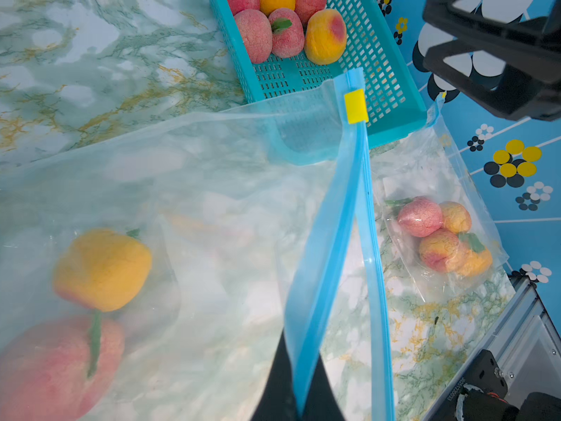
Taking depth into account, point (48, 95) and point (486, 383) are 29.0 inches apart.
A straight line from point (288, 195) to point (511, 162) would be 19.3 inches long.
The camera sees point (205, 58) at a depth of 14.0 inches.
